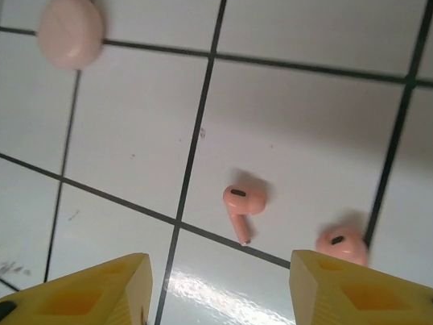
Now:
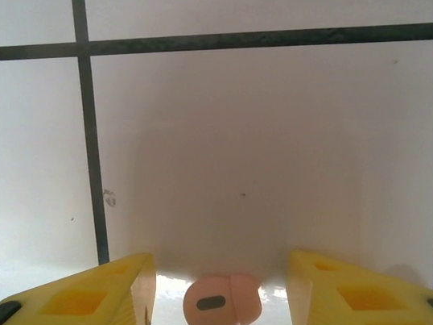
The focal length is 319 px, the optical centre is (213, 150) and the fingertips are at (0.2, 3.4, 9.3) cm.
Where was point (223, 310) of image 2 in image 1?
[243, 198]
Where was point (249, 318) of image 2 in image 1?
[255, 210]
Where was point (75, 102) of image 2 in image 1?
[200, 79]
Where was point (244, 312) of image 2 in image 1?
[253, 204]
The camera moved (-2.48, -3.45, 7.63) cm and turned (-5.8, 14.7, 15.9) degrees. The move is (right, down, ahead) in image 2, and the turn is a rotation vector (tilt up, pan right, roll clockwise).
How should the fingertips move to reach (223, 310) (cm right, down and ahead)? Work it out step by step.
Same point in image 1: (243, 198)
Lens distortion: small
With the camera's turn undone = (243, 198) rotated by (5.8, -14.7, -15.9) degrees = (169, 167)
Parallax in y = 167 − 310 = -143 px
Pixels from centre = 167 − 150 = 17 px
Depth = (focal length × move down − pixels from centre × move ahead) / parallax = (319 × (-3.45) − 17 × 7.63) / (-143) = (-1100.55 − 129.71) / (-143) = -1230.26 / (-143) = 8.6 cm
Right of the camera = (x − centre x) × depth / focal length = (223 − 213) × 8.6 / 319 = 0.3 cm
Down from the camera = (y − centre y) × depth / focal length = (310 − 150) × 8.6 / 319 = 4.3 cm
Offset = (right, down, depth) − fingertips = (0.3, 4.3, 8.6) − (0.2, 3.4, 9.3) = (0.1, 0.9, -0.7) cm
Between the fingers? yes
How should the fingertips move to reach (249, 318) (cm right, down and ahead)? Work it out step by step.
Same point in image 1: (255, 210)
Lens distortion: small
With the camera's turn undone = (255, 210) rotated by (5.8, -14.7, -15.9) degrees = (184, 175)
Parallax in y = 175 − 318 = -143 px
Pixels from centre = 175 − 150 = 25 px
Depth = (focal length × move down − pixels from centre × move ahead) / parallax = (319 × (-3.45) − 25 × 7.63) / (-143) = (-1100.55 − 190.75) / (-143) = -1291.3 / (-143) = 9.0 cm
Right of the camera = (x − centre x) × depth / focal length = (249 − 213) × 9.0 / 319 = 1.0 cm
Down from the camera = (y − centre y) × depth / focal length = (318 − 150) × 9.0 / 319 = 4.7 cm
Offset = (right, down, depth) − fingertips = (1.0, 4.7, 9.0) − (0.2, 3.4, 9.3) = (0.8, 1.3, -0.3) cm
Between the fingers? maybe
